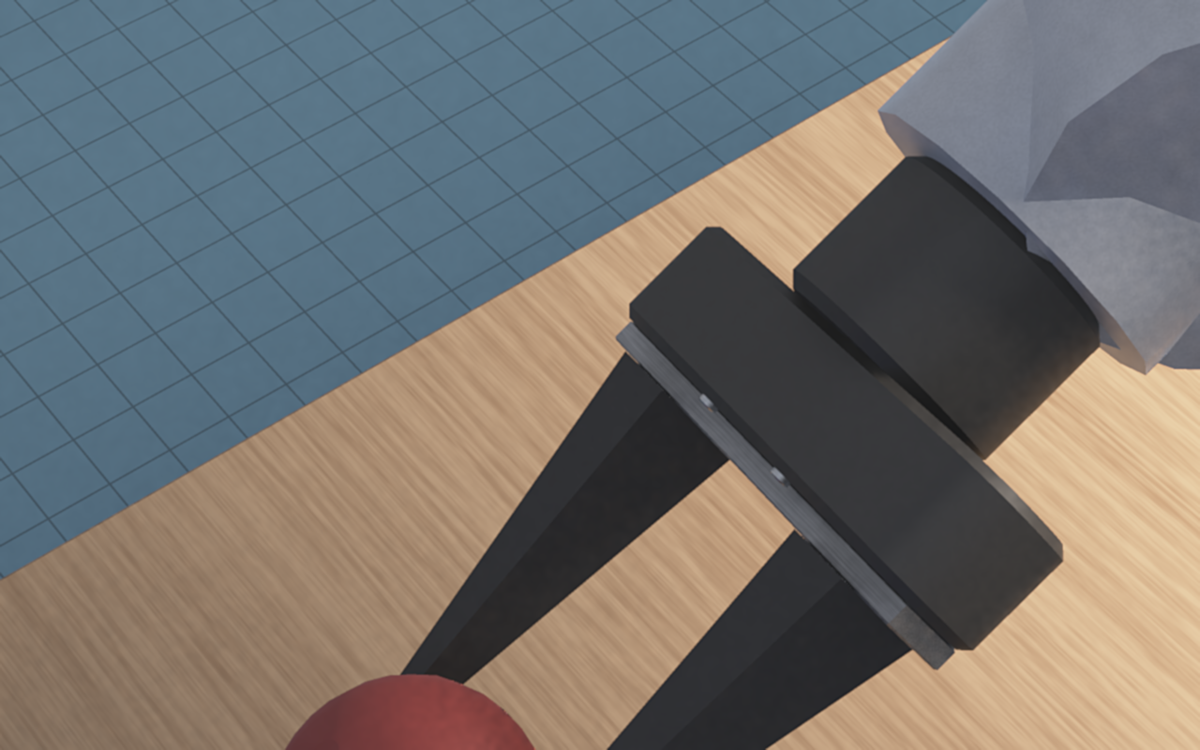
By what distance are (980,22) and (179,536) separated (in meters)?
0.318

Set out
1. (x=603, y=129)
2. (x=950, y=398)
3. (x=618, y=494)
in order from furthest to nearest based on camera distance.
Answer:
(x=603, y=129)
(x=618, y=494)
(x=950, y=398)

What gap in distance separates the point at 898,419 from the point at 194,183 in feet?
3.975

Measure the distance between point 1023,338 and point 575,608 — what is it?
0.241m

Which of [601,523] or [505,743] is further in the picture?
[601,523]

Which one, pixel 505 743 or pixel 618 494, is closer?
pixel 505 743

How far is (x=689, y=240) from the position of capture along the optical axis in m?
0.825

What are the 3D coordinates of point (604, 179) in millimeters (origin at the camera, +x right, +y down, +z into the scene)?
(3, -130, 1679)

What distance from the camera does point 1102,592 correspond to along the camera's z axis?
0.740 meters

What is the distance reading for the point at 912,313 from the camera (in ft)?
1.714

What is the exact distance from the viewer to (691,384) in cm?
57.2

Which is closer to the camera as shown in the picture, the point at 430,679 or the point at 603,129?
the point at 430,679

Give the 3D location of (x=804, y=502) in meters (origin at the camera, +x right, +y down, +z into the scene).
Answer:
(0.043, 0.027, 0.529)

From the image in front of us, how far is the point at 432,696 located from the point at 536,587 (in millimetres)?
48

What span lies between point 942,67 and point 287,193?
3.829 feet

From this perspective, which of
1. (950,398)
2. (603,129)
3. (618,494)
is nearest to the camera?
(950,398)

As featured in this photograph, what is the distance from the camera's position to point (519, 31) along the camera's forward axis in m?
1.768

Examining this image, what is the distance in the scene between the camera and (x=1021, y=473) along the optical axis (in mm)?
767

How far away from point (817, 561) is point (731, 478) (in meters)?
0.254

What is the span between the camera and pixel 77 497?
1.506m

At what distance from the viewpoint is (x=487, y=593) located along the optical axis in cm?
57.6

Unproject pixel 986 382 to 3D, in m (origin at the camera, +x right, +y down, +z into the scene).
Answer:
(0.081, 0.001, 0.526)

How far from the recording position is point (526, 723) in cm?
70.9
